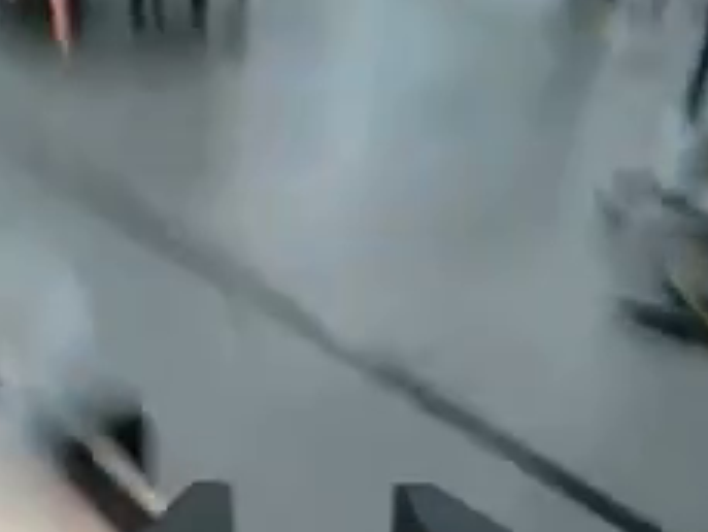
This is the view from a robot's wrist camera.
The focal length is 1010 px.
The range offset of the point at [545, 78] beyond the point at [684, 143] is 1.66 m.
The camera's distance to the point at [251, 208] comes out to 3.50 m.
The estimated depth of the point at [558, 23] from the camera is 6.27 m.
